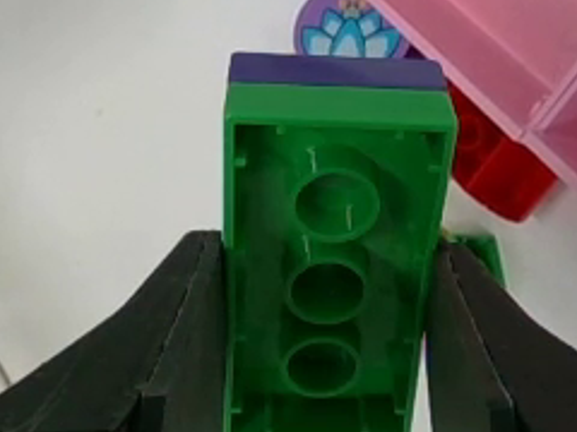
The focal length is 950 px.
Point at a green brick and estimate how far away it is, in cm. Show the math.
Pixel: (330, 238)
Edge pixels: (224, 247), (433, 251)
Size in the image = sqrt((433 - 224)^2 + (251 - 247)^2) = 209 px
True size: about 3.0 cm
Distance from the camera = focal length * true size / size in the image = 950 * 3.0 / 209 = 13.6 cm
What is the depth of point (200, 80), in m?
0.499
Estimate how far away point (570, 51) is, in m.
0.368
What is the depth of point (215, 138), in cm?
48.8
